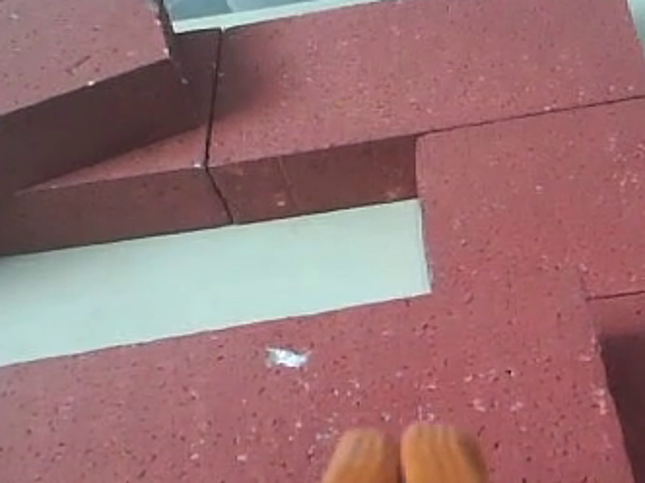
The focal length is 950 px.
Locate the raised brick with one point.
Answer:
(274,460)

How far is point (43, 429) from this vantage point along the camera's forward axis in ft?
1.219

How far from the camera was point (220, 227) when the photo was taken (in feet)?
1.821

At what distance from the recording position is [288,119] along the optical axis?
0.526m

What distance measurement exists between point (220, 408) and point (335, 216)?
0.662ft

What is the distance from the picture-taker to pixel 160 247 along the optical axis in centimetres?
55.7

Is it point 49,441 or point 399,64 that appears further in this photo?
point 399,64

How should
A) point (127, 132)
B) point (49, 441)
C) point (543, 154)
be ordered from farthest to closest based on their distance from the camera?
point (127, 132) → point (543, 154) → point (49, 441)

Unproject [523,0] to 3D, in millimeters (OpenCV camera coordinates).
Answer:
(115, -138, 542)

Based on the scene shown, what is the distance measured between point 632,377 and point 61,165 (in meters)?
0.320

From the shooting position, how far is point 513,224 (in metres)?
0.443

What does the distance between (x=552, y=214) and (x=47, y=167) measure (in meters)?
0.270

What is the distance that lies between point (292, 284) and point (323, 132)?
0.083 metres

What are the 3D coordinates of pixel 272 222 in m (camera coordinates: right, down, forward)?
(-0.028, -0.011, 0.549)

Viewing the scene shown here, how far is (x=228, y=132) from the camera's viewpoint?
0.529 meters

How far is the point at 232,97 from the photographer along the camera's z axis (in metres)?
0.547

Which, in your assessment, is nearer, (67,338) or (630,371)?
(630,371)

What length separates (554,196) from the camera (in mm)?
447
